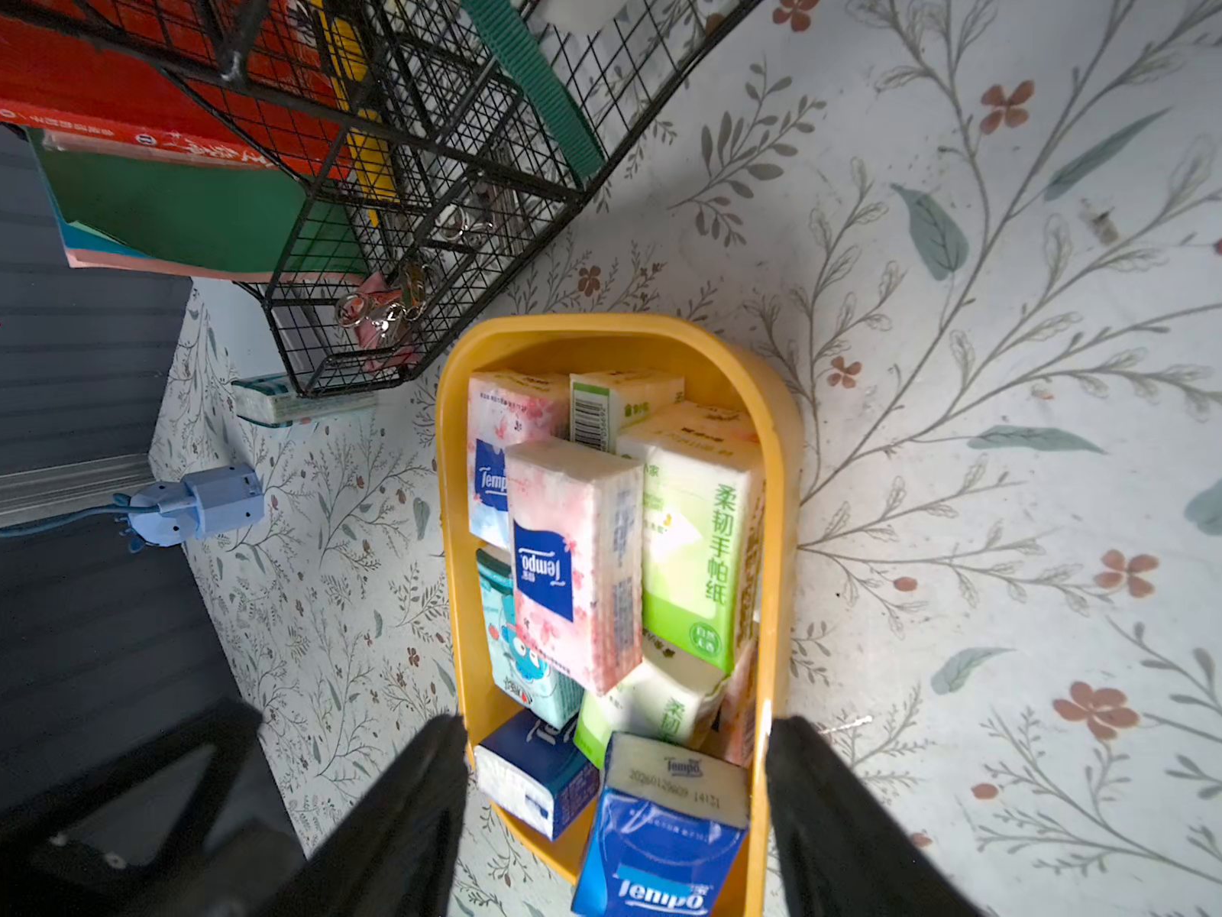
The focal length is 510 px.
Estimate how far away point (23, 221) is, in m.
0.442
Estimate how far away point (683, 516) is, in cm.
17.9
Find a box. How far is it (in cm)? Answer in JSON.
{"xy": [672, 819], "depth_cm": 17.9}
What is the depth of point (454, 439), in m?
0.247
